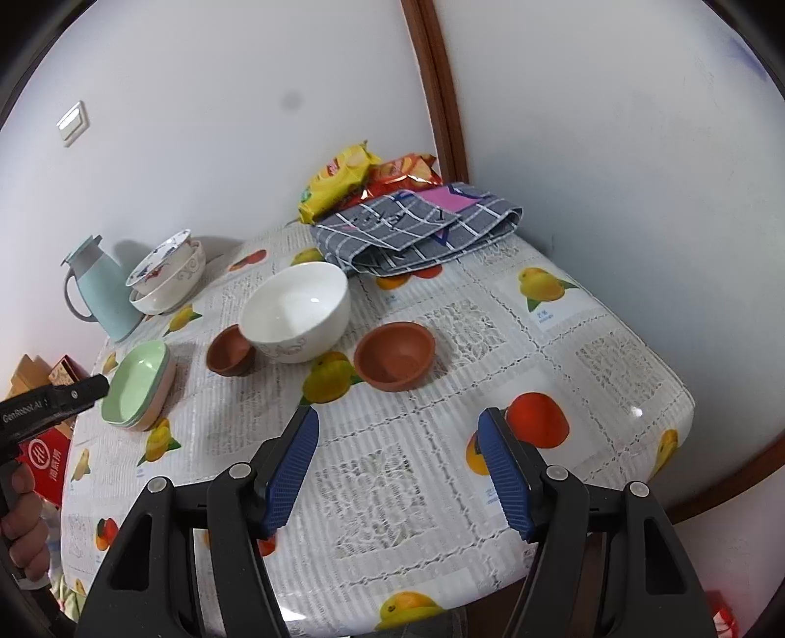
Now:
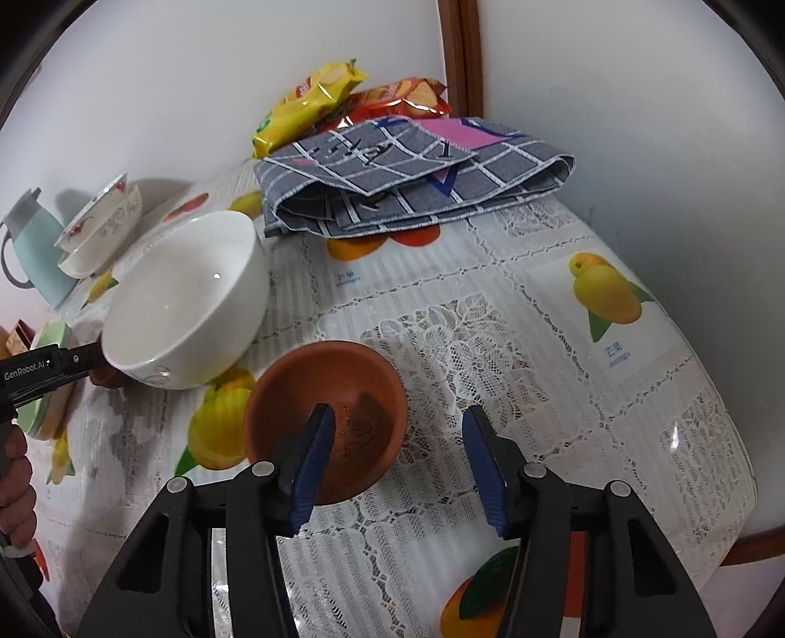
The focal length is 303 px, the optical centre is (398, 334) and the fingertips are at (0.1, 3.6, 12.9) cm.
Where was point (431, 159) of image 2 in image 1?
[432, 222]
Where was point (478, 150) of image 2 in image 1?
[461, 212]
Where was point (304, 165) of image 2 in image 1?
[352, 231]
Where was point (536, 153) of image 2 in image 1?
[496, 209]
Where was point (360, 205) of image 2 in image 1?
[393, 256]
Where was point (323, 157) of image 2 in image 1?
[361, 225]
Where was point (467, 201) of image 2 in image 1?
[456, 248]
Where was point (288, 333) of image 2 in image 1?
[361, 330]
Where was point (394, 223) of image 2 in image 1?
[415, 266]
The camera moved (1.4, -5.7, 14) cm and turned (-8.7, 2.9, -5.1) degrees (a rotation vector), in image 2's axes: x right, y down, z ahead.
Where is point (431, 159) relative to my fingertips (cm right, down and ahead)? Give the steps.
Match in image 1: (432, 222)
Lens distortion: too large to triangulate
Estimated depth ≈ 23.1 cm
Right of the camera ≈ 2.8 cm
Down from the camera ≈ -15.3 cm
From the fingertips = (right, down, depth) − fingertips = (2.8, -15.3, 23.1) − (0.1, 3.6, 12.9) = (2.7, -18.9, 10.2) cm
Would closing now pinch that exact spot? no
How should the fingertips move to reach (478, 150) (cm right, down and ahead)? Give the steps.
Match in image 1: (461, 212)
Lens distortion: too large to triangulate
Estimated depth ≈ 23.2 cm
Right of the camera ≈ 7.3 cm
Down from the camera ≈ -16.7 cm
From the fingertips = (right, down, depth) − fingertips = (7.3, -16.7, 23.2) − (0.1, 3.6, 12.9) = (7.2, -20.3, 10.3) cm
Would closing now pinch that exact spot? no
